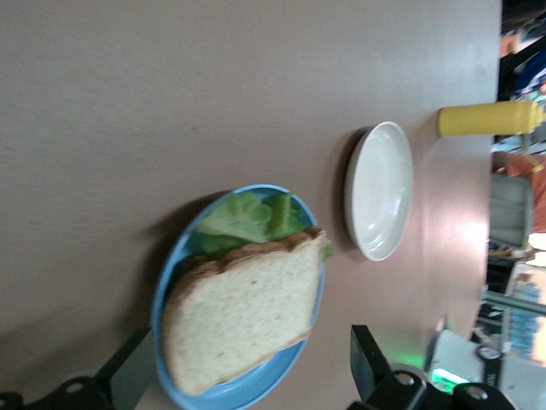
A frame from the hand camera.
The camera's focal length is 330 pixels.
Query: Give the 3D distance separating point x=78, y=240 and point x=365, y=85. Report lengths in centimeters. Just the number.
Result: 40.1
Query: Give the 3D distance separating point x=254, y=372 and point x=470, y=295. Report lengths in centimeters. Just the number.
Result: 113.8
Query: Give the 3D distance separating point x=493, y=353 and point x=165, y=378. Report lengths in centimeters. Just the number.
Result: 84.2
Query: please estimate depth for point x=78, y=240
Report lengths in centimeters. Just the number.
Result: 20.4
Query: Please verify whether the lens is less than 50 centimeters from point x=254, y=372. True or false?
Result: true
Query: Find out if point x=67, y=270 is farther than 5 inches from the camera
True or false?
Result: true
